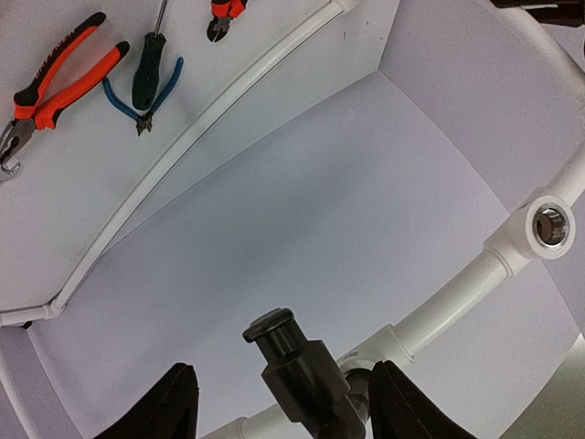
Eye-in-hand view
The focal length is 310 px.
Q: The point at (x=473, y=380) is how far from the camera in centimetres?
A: 55.3 cm
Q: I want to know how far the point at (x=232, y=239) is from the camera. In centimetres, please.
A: 63.9 cm
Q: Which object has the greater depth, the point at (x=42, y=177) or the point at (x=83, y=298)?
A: the point at (x=83, y=298)
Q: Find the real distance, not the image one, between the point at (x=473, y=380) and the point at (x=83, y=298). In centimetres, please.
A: 90.6 cm
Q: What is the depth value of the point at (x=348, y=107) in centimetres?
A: 71.4 cm
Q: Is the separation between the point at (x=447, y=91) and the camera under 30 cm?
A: no
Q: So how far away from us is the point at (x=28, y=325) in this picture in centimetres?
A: 58.5 cm
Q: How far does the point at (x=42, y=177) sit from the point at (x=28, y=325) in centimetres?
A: 53.0 cm
